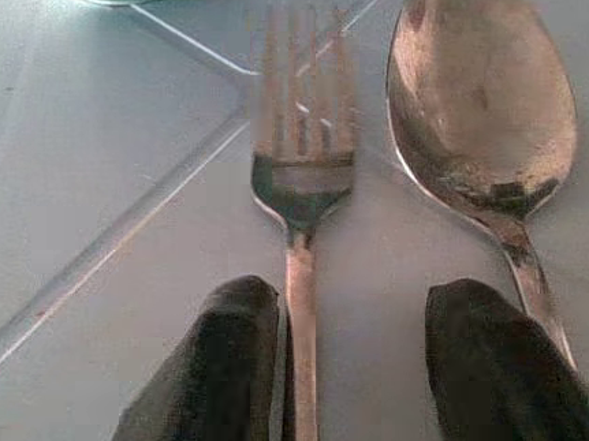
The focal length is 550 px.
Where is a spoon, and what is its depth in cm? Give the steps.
Position in the image: (480, 97)
Opposite edges: (402, 161), (571, 161)
Size in pixels = 571 − 402 = 169 px
Physical size ≈ 3.6 cm
Distance from the camera = focal length × physical size ÷ size in pixels = 550 × 3.6 ÷ 169 = 11.7 cm
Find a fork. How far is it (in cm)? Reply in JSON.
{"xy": [304, 154], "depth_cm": 12.9}
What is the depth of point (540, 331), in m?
0.084
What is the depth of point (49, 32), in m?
0.168
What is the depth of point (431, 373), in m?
0.096
